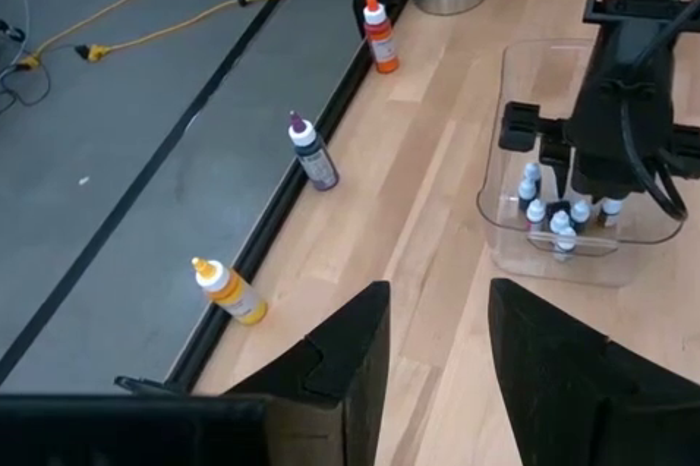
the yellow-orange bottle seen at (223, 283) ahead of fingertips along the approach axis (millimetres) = 302
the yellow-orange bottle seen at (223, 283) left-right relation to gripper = left
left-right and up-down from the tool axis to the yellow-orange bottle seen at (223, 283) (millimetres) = left by 179; down by 153
